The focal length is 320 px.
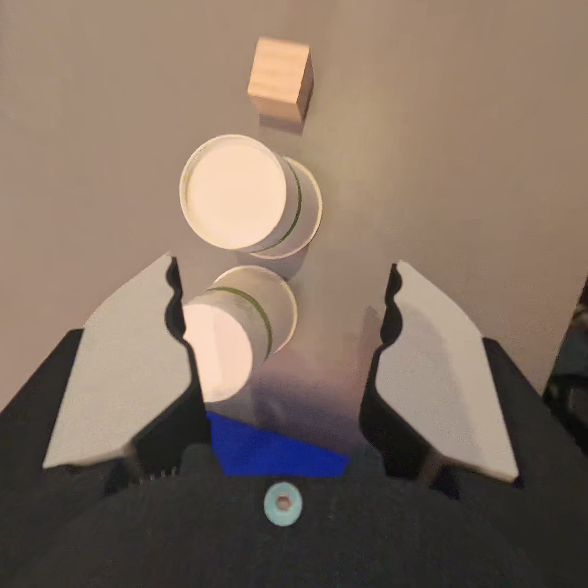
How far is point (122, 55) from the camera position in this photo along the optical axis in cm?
27.8

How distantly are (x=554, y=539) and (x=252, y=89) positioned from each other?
27.3 cm

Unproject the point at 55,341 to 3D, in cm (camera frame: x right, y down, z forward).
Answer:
(-25.6, 4.9, 34.0)

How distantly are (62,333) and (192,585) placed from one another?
1.234 ft

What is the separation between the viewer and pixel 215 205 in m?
0.18

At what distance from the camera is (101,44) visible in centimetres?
27.9

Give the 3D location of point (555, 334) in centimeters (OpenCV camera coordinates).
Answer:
(21.4, 3.2, 27.2)

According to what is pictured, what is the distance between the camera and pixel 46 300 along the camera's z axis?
33.3 centimetres

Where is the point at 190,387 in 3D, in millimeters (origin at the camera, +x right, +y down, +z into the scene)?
(-23, 20, 72)

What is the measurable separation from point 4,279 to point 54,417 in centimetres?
37.9

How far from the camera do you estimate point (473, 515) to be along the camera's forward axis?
0.05m

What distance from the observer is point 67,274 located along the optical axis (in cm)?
32.4

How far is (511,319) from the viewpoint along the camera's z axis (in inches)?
10.79

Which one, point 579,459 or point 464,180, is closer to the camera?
point 579,459

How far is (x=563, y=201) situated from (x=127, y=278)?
1.264 ft

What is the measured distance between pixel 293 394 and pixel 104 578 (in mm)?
279

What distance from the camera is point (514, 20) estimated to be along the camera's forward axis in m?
0.24

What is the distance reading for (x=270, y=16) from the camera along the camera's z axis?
0.844 feet

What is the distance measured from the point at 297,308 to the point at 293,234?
90 millimetres

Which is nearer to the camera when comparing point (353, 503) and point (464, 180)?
point (353, 503)
